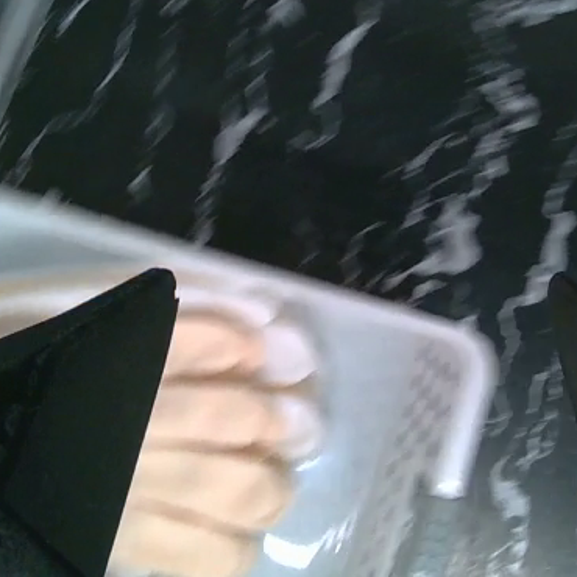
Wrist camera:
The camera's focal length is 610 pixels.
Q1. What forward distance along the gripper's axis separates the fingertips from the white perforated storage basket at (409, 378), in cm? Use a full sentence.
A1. The gripper's remaining advance to be level with the white perforated storage basket at (409, 378) is 5.2 centimeters.

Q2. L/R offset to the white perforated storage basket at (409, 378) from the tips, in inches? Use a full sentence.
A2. To line the gripper up with the white perforated storage basket at (409, 378), it needs to move 0.9 inches right.

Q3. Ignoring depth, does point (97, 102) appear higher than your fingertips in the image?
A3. Yes.

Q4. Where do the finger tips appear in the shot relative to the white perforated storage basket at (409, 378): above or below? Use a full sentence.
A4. The finger tips appear above the white perforated storage basket at (409, 378) in the shot.

